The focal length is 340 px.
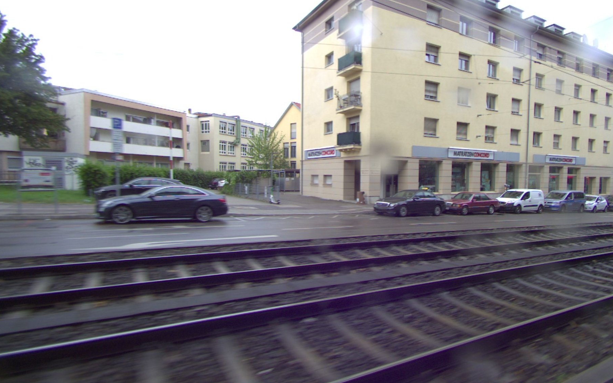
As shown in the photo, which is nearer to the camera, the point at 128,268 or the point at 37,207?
the point at 128,268

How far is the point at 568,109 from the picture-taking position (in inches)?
1409

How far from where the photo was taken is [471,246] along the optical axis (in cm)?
1003

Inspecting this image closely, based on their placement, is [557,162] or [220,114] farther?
[220,114]

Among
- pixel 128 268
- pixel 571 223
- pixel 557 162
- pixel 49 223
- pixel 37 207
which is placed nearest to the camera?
pixel 128 268

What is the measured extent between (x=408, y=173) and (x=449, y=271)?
19.3m

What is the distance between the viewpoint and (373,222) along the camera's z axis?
15.1 m

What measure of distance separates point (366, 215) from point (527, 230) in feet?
25.2

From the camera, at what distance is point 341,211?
19.3m

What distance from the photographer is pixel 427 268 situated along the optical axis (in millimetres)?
7308

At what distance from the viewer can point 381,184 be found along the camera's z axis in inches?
1117

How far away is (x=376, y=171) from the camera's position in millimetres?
23924

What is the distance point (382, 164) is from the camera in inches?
1105

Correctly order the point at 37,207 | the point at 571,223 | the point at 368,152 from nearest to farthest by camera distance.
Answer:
the point at 571,223 → the point at 37,207 → the point at 368,152

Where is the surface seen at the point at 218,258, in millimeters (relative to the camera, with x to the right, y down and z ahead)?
(-1961, 1439, 7578)

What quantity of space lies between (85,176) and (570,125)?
149 feet

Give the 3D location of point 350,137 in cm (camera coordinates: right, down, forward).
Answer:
(318, -374, 2410)

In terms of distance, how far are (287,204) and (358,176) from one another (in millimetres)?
8215

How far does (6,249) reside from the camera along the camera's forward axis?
28.8 ft

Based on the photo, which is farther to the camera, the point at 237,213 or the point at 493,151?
the point at 493,151

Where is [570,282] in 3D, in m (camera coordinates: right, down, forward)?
(5.25, 1.73, 6.50)

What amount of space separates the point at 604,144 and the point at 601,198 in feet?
50.4

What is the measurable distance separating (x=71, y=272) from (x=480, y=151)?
3053 cm
